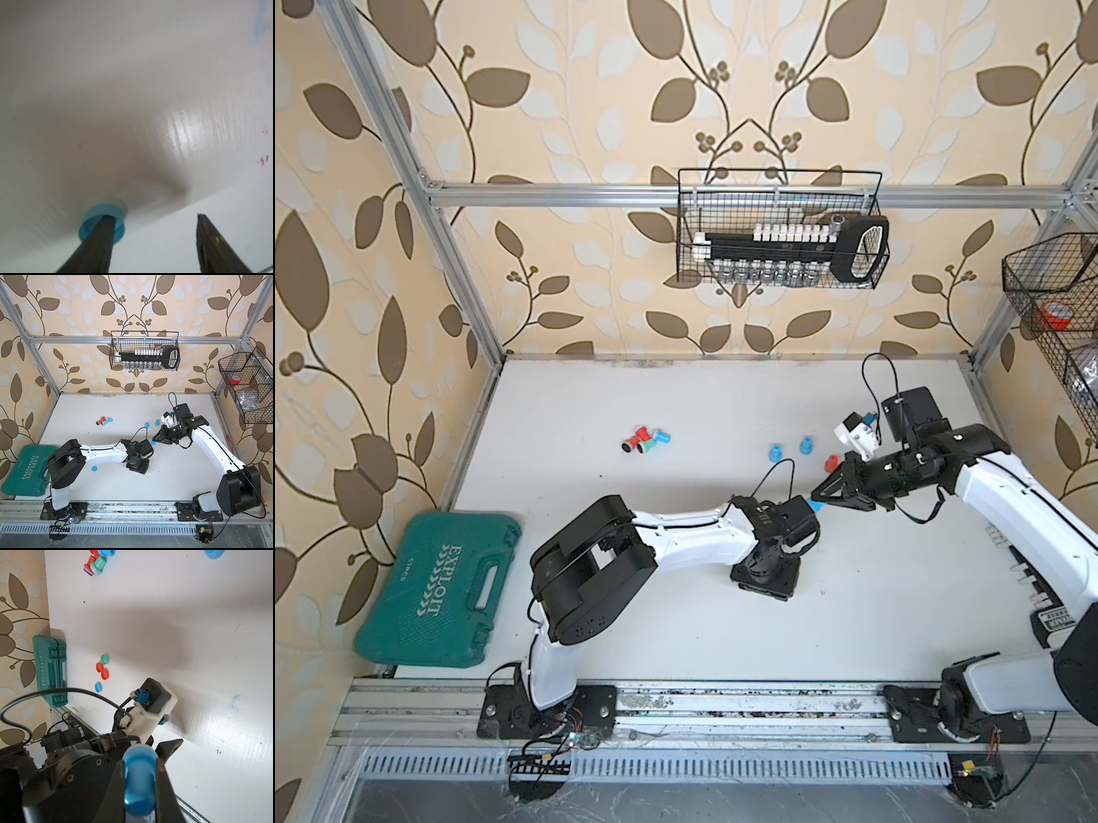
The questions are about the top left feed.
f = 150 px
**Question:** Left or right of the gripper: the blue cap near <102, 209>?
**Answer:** left

